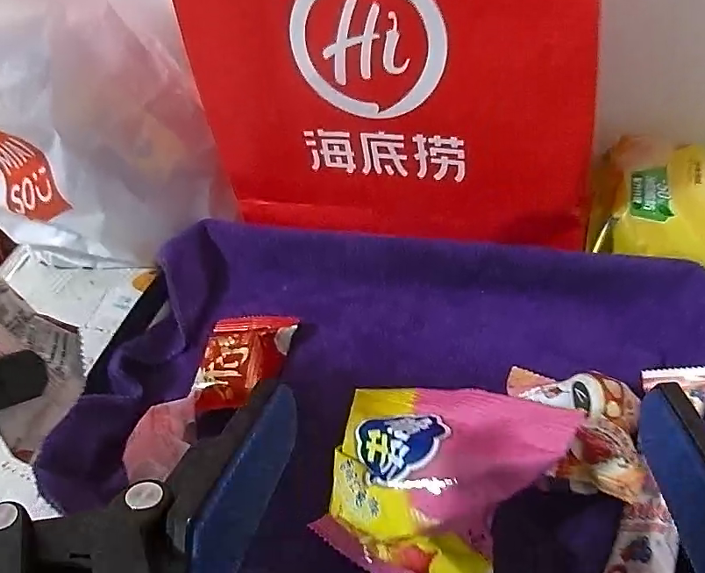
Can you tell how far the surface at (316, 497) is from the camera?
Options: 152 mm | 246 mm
246 mm
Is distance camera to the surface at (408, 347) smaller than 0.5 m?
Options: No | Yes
Yes
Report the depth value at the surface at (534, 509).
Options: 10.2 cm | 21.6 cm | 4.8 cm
21.6 cm
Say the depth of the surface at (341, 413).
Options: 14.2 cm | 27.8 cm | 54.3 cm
27.8 cm
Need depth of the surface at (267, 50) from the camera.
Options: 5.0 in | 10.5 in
10.5 in
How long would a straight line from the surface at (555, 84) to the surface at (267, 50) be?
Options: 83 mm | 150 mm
150 mm
